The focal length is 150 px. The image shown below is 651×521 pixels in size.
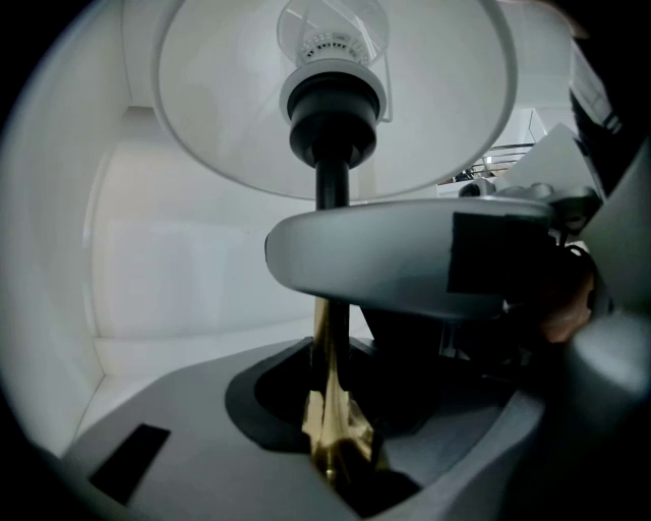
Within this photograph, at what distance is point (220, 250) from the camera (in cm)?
25.2

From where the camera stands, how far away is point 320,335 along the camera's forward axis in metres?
0.089

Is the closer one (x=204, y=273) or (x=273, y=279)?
(x=204, y=273)

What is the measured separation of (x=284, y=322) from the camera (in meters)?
0.335

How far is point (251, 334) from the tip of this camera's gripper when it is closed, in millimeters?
261

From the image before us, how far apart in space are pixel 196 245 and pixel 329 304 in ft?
0.892

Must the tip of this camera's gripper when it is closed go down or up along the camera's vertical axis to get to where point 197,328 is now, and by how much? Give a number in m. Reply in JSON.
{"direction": "down", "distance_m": 0.072}

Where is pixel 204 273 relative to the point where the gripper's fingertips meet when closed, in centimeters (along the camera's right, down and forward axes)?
(-22.6, -3.0, 12.4)

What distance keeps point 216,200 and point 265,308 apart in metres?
0.239

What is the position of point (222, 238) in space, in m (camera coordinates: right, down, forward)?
(-0.193, -0.041, 0.253)

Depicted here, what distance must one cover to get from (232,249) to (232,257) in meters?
0.016

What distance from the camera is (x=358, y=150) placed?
83 millimetres

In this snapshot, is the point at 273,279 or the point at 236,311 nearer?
the point at 236,311

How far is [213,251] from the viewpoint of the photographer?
243 mm

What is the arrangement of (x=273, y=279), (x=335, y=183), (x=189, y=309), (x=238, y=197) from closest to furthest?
(x=335, y=183) → (x=189, y=309) → (x=238, y=197) → (x=273, y=279)

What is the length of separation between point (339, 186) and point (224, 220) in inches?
10.44

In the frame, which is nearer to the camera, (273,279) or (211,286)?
(211,286)

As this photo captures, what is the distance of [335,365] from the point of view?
0.085m

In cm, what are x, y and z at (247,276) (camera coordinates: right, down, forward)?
(-15.7, 3.2, 28.7)

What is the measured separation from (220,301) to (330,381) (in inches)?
10.30

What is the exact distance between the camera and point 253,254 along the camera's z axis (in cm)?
29.6

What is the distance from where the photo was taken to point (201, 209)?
224 millimetres

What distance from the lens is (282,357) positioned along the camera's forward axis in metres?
0.073

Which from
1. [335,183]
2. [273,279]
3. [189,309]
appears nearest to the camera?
[335,183]

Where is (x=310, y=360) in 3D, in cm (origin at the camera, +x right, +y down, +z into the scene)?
(-1.0, 6.7, 9.1)

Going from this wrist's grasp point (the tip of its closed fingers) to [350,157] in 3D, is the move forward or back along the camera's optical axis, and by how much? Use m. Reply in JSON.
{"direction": "back", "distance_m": 0.024}

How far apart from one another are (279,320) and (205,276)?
18.0cm
